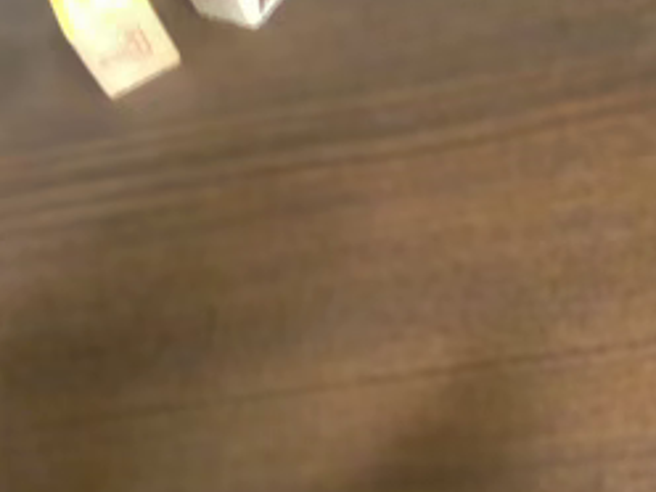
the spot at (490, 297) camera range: 226 millimetres
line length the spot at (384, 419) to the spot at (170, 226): 97 millimetres
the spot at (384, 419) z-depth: 216 millimetres
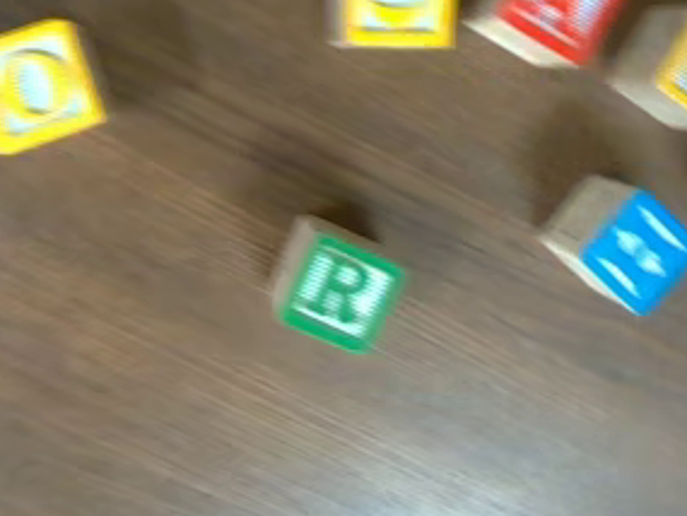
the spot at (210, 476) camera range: 278 millimetres
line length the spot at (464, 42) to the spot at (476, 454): 148 millimetres
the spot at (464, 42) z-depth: 257 millimetres
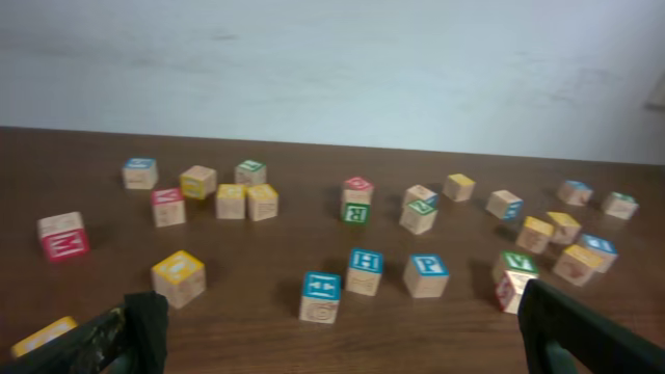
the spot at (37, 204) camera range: 380 millimetres
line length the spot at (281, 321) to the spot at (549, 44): 668 millimetres
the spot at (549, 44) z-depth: 616 millimetres
